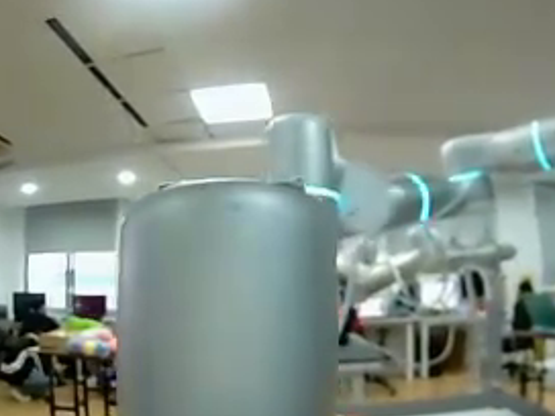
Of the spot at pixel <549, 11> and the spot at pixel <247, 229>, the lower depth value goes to the spot at pixel <247, 229>.
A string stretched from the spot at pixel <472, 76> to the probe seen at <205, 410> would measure 3.60 meters.
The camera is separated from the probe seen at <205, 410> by 0.07 meters.
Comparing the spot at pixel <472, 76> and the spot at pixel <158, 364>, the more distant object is the spot at pixel <472, 76>.
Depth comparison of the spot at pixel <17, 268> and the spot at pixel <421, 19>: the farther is the spot at pixel <17, 268>.
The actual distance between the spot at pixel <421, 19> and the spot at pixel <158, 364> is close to 2.86 meters.
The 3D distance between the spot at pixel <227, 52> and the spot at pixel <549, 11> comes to 2.21 meters.
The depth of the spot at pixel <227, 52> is 2.78 meters.
